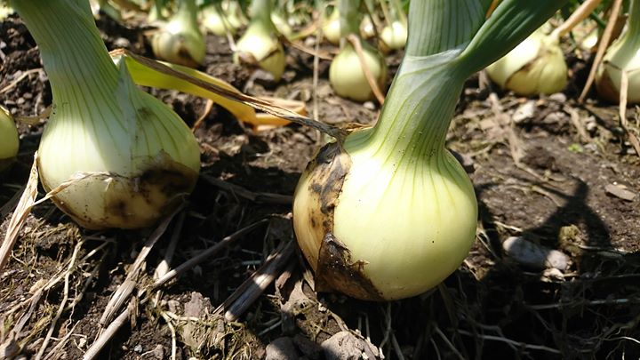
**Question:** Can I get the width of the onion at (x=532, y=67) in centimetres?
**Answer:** In reality, the onion at (x=532, y=67) is 6.8 cm wide.

